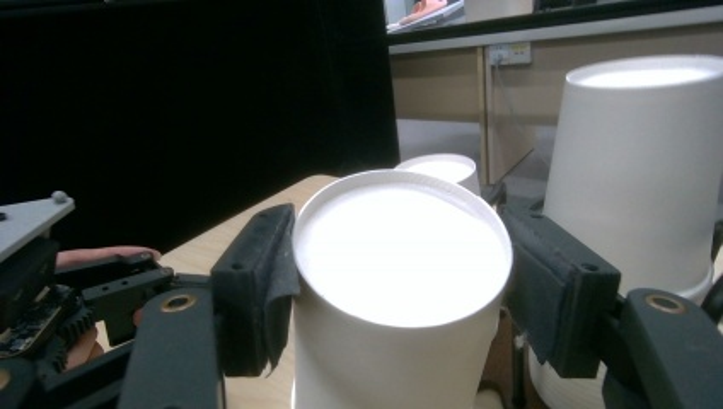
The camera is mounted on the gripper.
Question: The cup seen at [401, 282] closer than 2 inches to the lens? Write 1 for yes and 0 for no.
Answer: 0

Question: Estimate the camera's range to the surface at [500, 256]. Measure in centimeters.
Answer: 8.6 centimeters.

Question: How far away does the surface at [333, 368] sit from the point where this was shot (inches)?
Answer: 3.3 inches.

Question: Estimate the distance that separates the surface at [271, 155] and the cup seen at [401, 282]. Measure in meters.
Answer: 1.291 meters.

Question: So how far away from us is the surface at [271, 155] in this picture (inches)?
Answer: 51.8 inches.

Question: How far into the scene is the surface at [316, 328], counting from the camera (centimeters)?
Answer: 8.2 centimeters.

